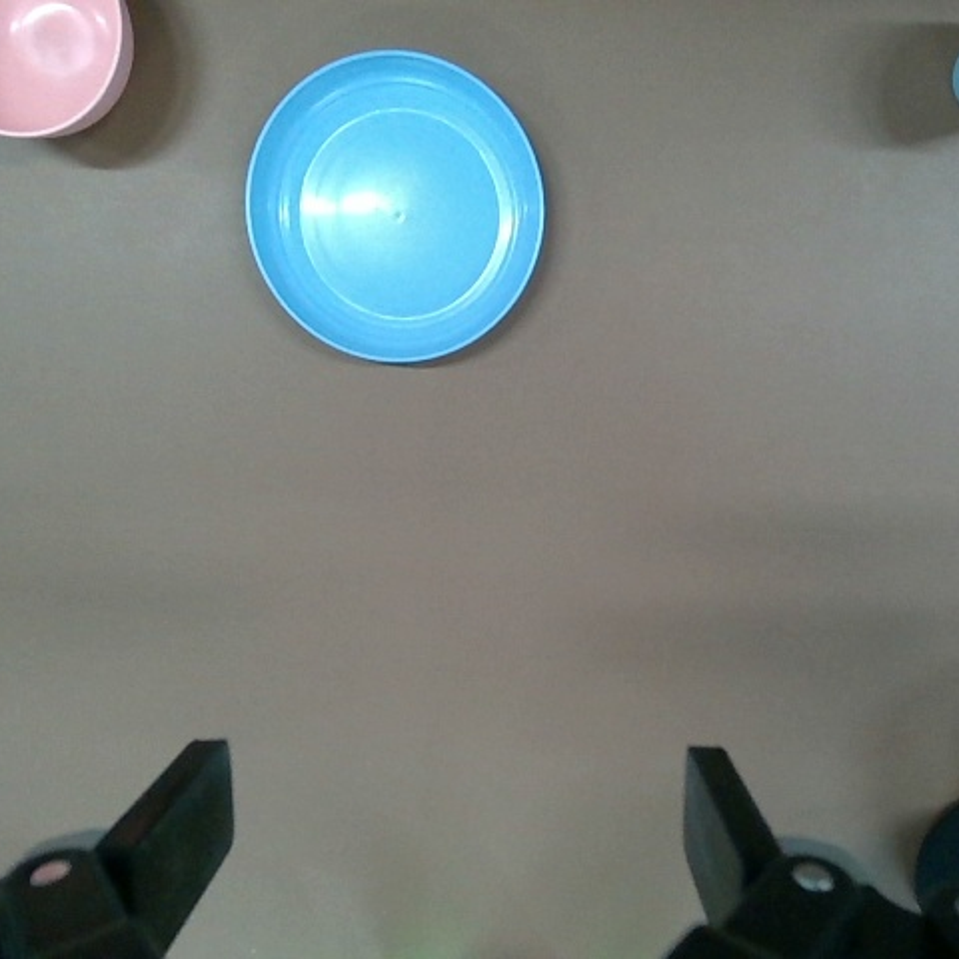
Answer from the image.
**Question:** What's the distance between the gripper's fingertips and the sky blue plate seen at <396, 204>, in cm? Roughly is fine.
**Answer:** 45

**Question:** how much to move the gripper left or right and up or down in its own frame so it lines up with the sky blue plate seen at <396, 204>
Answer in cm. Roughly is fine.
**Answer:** left: 7, up: 21

